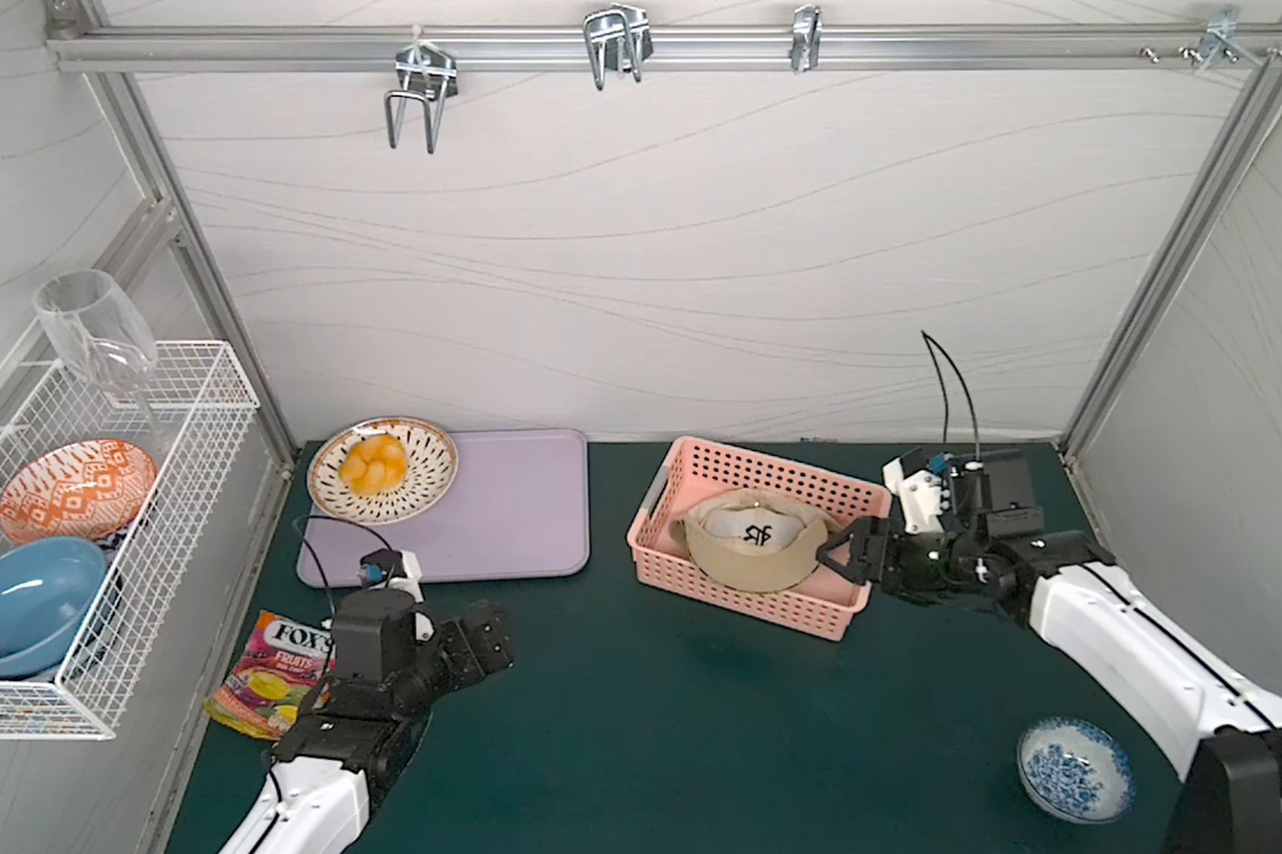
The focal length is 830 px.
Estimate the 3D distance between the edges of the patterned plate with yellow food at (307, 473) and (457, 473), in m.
0.206
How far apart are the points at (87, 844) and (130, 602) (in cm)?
37.0
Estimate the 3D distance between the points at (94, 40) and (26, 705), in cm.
64.9
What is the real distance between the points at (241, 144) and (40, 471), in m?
0.435
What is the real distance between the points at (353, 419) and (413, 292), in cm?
24.6
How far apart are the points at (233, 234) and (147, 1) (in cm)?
24.5
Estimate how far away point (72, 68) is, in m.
0.796
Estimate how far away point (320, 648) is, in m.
0.989
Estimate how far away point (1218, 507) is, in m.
0.839
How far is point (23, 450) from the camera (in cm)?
70.5
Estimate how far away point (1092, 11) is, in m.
0.825
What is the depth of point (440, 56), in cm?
79.1
